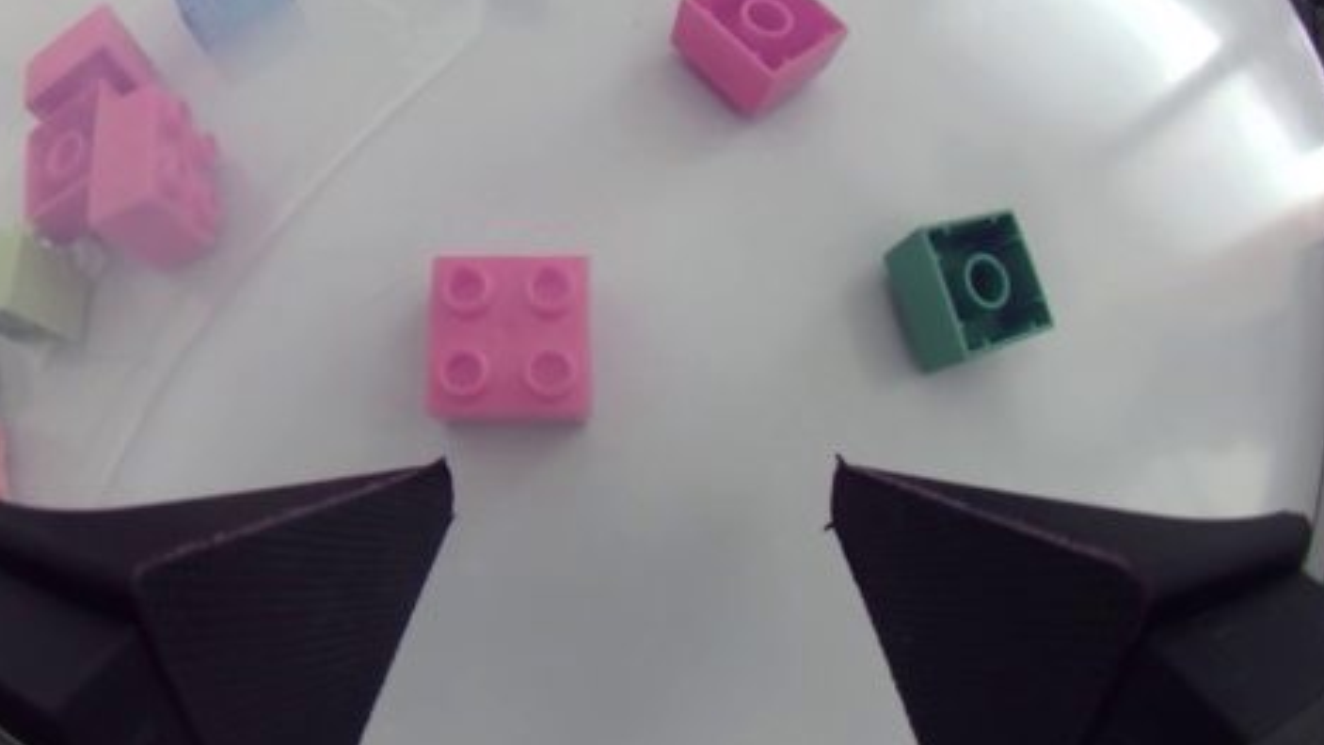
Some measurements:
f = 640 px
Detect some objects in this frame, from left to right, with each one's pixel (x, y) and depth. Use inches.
1. pink toy brick: [509, 337], 4.6 in
2. dark green toy brick: [964, 289], 5.2 in

